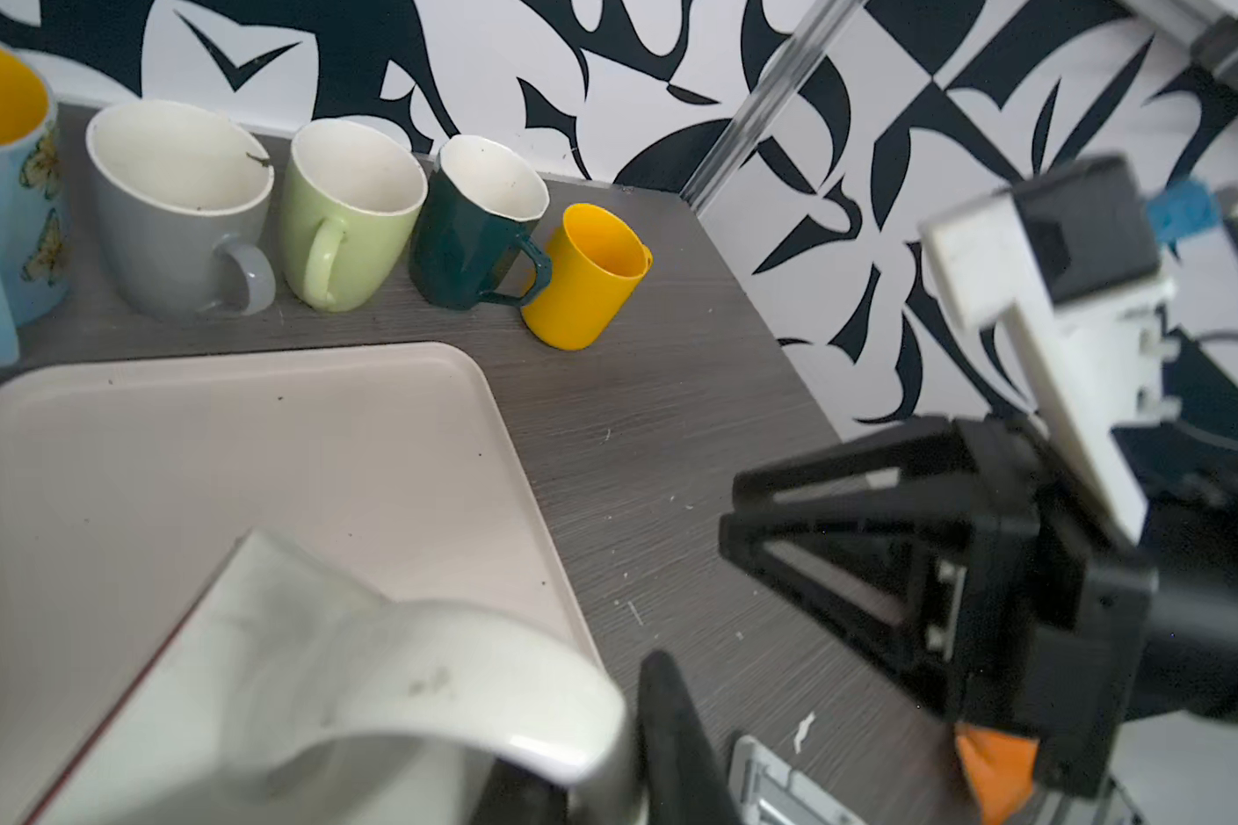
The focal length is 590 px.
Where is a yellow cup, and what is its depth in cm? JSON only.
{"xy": [573, 309], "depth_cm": 48.7}
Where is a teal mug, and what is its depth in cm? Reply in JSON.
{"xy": [474, 211], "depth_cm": 40.3}
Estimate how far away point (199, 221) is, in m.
0.297
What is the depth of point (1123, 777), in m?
0.580
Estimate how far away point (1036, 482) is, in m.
0.176
